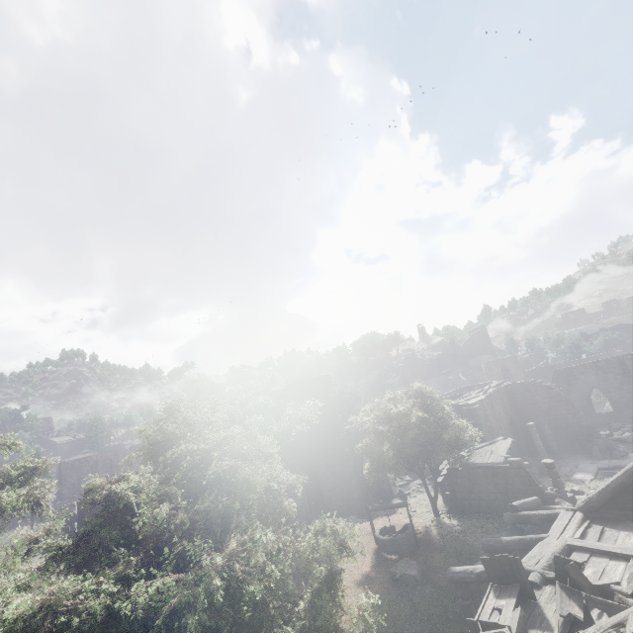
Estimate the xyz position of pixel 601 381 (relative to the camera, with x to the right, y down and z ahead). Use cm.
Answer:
(3234, 734, 3588)

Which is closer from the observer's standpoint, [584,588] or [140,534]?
[140,534]

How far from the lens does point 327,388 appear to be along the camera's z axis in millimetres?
25047

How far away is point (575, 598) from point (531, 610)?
102cm

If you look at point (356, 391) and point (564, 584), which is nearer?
point (564, 584)

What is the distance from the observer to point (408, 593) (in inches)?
478

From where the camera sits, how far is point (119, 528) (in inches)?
271

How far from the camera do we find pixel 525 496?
1614 centimetres

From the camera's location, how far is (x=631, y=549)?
8.77 meters

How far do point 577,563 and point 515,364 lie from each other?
66.7 m

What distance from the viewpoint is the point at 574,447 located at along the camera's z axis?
97.3 feet

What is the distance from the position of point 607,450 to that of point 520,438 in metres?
6.80

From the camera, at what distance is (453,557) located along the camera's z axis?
14219 millimetres

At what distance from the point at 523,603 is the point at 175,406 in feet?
37.6

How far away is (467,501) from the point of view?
1823 cm

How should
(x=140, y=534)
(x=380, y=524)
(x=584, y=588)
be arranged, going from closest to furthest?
(x=140, y=534)
(x=584, y=588)
(x=380, y=524)

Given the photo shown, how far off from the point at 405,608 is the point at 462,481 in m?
9.02

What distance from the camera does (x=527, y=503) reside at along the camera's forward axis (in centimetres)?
1348

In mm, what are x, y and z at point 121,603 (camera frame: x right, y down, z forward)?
(-3151, 4635, 5105)

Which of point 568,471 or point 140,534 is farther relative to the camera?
point 568,471

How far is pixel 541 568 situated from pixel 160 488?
10454 millimetres

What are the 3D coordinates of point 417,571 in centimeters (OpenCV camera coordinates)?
(424, 1064, 1323)

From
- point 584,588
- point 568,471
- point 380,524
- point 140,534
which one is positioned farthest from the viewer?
point 568,471
